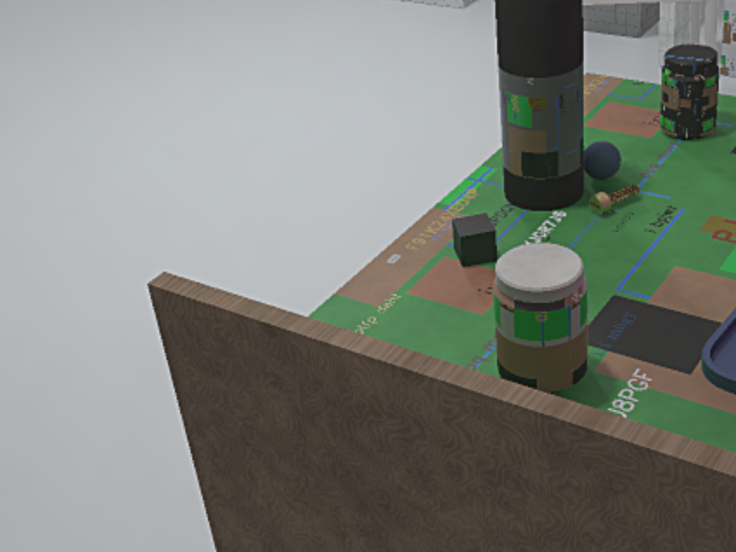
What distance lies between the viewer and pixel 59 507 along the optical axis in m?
2.010

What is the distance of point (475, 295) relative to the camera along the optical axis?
1111mm

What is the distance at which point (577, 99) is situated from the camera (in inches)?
46.25

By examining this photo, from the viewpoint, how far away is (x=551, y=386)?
3.159ft

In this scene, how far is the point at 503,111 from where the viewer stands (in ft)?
3.934

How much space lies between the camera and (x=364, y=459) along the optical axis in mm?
884

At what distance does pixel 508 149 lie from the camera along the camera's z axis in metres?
1.215

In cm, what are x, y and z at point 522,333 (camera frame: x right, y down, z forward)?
(12.7, 4.7, 93.9)

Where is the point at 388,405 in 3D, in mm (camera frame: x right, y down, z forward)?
(15, 94, 833)

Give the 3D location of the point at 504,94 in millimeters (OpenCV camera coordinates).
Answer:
(142, -188, 1182)

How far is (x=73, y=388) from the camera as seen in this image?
229.7 centimetres

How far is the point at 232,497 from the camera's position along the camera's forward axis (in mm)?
1029
